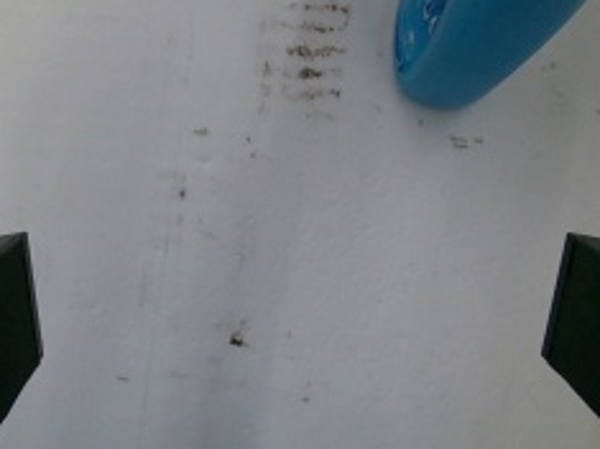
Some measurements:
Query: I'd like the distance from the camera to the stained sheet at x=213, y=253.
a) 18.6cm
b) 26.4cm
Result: b)
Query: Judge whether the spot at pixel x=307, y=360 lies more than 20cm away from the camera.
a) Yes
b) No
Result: a)
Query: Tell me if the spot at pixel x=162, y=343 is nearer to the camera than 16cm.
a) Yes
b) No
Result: b)
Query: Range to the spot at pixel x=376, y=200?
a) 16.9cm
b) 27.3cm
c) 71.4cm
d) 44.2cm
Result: b)
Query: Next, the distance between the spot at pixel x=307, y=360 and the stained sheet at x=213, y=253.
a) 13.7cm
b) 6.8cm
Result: b)
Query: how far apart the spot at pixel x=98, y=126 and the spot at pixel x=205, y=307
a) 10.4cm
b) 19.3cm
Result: a)
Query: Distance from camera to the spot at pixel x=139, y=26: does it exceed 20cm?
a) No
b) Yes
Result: b)
